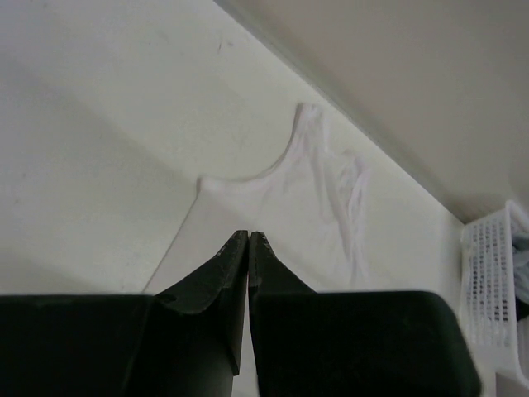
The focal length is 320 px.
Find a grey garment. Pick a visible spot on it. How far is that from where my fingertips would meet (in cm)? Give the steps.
Where the fingertips would meet: at (248, 239), depth ≈ 14.9 cm
Grey garment: at (521, 239), depth ≈ 67.5 cm
Forward = object depth − fingertip depth = 67.5 − 14.9 = 52.6 cm
Right of the fingertips ≈ 56.1 cm
Down from the fingertips ≈ 6.0 cm
Total distance = √(forward² + right² + down²) = √(52.6² + 56.1² + 6.0²) = 77.1 cm
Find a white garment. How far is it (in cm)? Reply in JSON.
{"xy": [306, 202], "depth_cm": 46.5}
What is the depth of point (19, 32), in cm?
30.2
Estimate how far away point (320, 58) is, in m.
0.513
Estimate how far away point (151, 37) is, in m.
0.381
